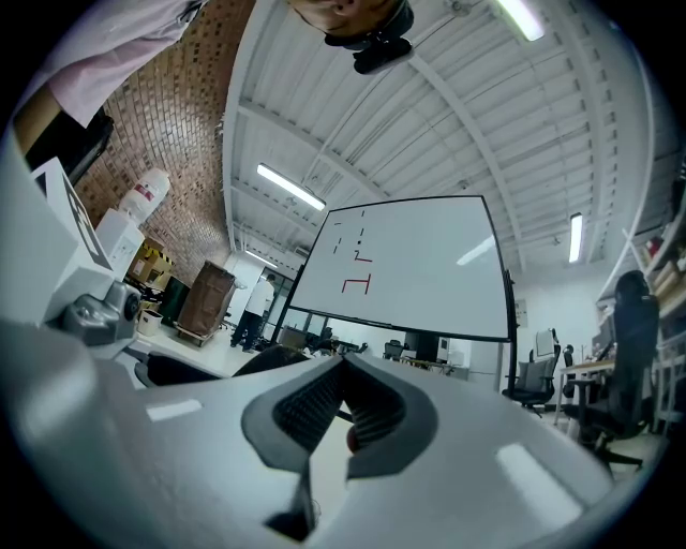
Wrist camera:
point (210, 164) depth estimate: 1.63 m
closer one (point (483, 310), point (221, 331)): Point (483, 310)
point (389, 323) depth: 0.70 m
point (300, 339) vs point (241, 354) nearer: Point (241, 354)
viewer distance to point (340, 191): 2.51 m
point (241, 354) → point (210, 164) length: 2.95 m
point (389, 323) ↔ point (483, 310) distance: 0.42 m
